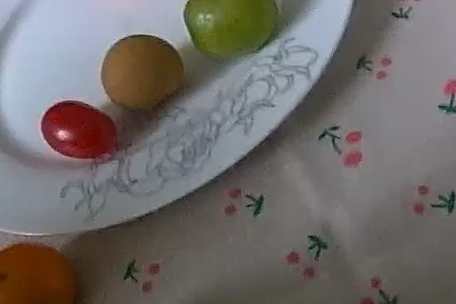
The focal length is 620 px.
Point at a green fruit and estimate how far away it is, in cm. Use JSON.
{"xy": [231, 17], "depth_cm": 20.1}
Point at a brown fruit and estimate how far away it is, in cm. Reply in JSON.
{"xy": [142, 72], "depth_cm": 21.1}
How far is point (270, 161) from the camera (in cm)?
19.9
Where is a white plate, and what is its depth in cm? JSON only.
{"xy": [13, 58], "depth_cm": 28.6}
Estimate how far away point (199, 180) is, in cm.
19.2
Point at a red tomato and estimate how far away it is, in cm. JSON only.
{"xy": [77, 131], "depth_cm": 21.8}
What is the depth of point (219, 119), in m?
0.20
